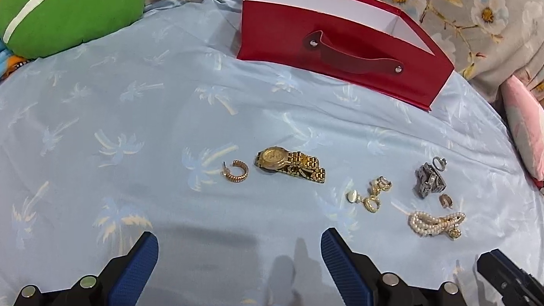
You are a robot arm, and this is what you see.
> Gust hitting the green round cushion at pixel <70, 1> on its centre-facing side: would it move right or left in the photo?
left
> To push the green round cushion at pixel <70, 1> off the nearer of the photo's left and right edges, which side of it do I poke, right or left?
right
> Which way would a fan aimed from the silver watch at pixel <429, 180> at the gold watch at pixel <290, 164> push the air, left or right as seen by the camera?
left
